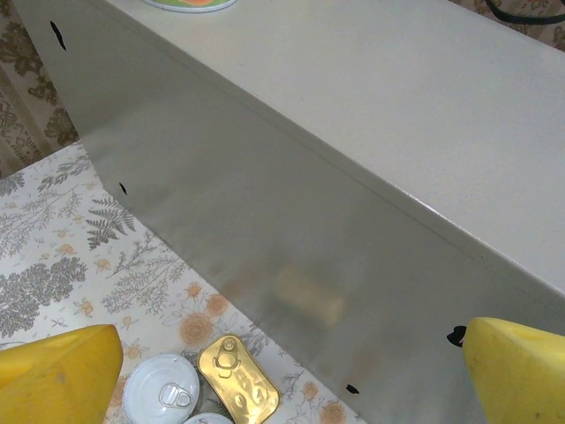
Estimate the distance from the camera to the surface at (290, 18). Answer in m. 0.232
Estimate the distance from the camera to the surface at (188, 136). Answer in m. 0.254
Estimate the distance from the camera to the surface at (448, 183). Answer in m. 0.163
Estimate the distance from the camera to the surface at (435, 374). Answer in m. 0.234
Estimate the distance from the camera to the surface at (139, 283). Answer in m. 0.469
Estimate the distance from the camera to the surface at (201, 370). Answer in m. 0.375
